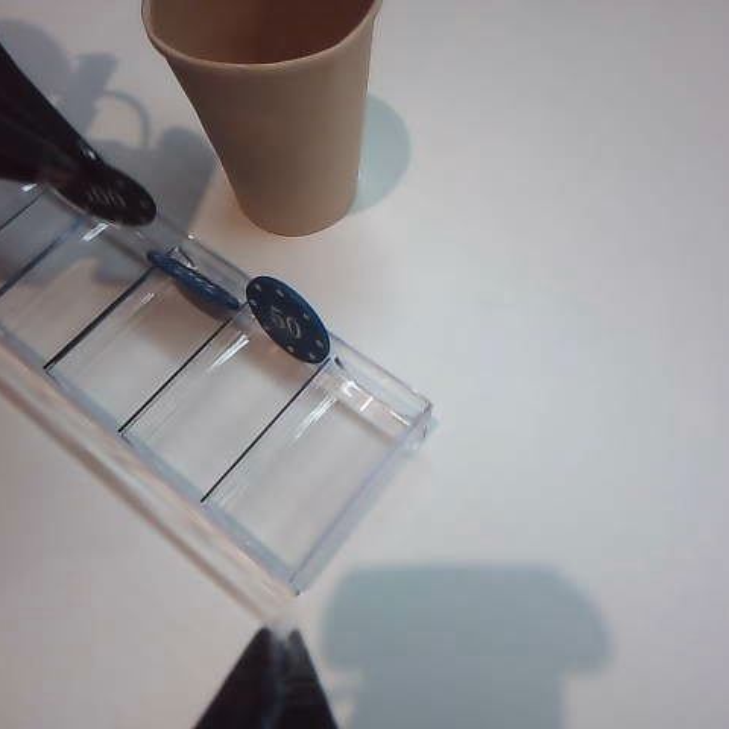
Q: Vertical direction only, in the image: which way is the blue chip seen at <278, 307> from the tan paper cup seen at <271, 72>, up or down?
A: Down.
Q: What direction should the gripper shift laterally to get farther from the tan paper cup seen at <271, 72>?
A: Right.
Q: So in this frame, is the gripper off to the left or the right of the blue chip seen at <278, 307>?
A: Right.
